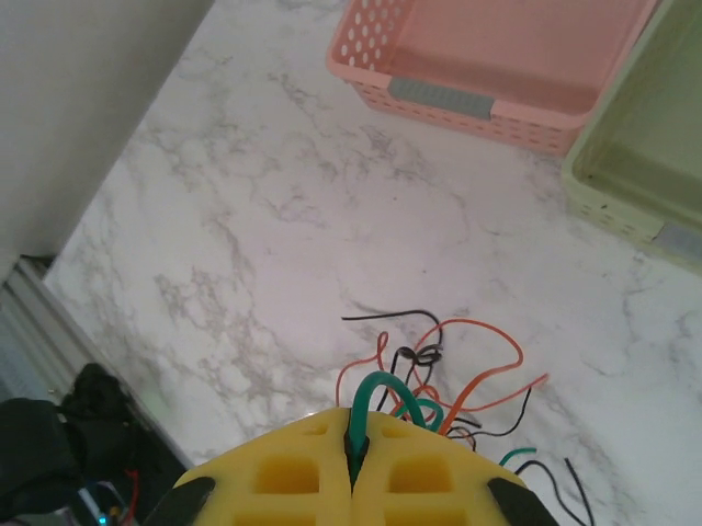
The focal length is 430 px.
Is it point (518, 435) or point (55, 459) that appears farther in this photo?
point (55, 459)

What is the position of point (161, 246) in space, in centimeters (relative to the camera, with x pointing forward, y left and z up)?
(49.5, 21.7, 2.3)

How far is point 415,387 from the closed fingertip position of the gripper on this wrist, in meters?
0.279

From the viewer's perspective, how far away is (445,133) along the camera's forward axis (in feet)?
1.270

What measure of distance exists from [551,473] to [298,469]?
0.308 meters

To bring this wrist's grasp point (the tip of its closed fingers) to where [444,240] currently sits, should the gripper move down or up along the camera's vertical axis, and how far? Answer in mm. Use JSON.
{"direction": "up", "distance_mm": 58}

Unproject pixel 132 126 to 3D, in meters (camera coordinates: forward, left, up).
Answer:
(0.602, 0.307, 0.196)

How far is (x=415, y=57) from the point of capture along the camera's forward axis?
16.13 inches

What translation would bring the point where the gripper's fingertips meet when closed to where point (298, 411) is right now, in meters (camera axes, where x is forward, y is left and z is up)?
(0.302, 0.048, -0.097)

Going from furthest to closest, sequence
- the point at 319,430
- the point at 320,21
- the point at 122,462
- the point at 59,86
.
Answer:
the point at 59,86 > the point at 320,21 > the point at 122,462 > the point at 319,430

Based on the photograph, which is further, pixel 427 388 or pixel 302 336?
pixel 302 336

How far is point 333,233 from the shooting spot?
413 mm

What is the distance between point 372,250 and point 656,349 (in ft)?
0.750

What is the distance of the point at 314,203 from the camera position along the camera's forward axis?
1.404 feet

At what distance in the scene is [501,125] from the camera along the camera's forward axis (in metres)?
0.330

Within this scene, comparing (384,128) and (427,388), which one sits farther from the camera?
(384,128)

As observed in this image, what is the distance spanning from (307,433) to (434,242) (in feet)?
1.022

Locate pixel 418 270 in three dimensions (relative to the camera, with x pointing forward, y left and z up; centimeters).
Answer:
(37.6, -5.8, -0.3)

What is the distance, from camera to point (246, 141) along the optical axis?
1.558ft

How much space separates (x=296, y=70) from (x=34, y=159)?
0.349m

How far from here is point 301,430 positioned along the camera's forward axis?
79 millimetres

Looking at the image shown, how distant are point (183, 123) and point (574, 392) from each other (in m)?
0.494

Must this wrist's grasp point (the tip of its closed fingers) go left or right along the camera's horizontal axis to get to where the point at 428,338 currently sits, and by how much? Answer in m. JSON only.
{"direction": "right", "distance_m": 0.064}

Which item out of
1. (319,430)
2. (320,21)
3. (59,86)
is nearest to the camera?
(319,430)

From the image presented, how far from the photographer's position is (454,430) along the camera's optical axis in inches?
13.36

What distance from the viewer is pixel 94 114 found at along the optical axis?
556 mm

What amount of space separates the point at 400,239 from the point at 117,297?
13.62 inches
